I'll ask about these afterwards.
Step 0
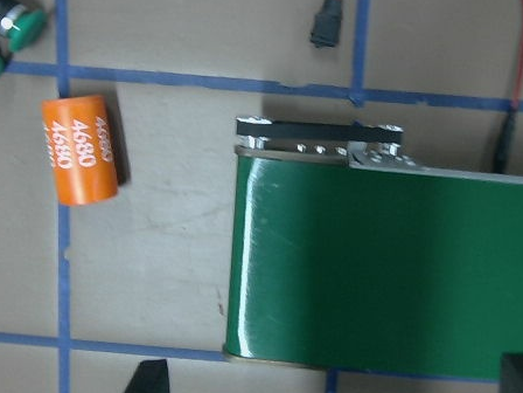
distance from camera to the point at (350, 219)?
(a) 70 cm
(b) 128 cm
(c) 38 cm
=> (c) 38 cm
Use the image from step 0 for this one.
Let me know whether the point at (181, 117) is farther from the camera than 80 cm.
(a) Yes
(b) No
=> (b) No
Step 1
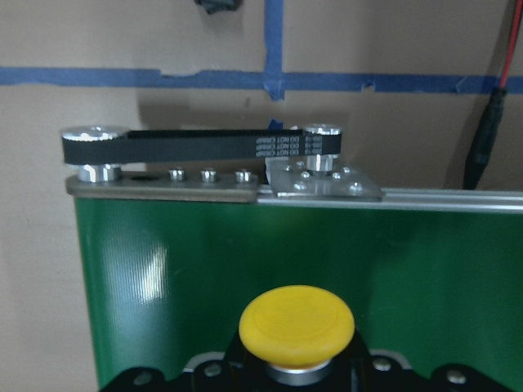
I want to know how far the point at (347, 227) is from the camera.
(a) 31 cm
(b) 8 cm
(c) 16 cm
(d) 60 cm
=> (c) 16 cm
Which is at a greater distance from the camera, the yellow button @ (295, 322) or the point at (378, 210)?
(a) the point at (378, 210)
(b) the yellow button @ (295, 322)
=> (a) the point at (378, 210)
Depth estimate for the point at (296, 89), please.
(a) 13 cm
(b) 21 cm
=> (b) 21 cm
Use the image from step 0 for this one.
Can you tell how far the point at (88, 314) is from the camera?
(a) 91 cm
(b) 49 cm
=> (b) 49 cm
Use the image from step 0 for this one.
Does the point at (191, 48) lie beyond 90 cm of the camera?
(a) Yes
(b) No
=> (b) No
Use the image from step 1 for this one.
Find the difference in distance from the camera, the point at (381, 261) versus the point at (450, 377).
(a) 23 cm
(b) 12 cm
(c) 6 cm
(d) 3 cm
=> (c) 6 cm
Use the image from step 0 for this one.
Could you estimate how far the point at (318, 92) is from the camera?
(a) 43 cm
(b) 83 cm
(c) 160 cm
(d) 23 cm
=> (a) 43 cm
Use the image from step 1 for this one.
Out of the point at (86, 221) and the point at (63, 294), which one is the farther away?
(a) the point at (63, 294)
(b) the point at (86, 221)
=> (a) the point at (63, 294)
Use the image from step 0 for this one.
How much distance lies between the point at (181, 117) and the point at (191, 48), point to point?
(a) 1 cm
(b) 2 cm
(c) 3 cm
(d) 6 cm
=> (d) 6 cm
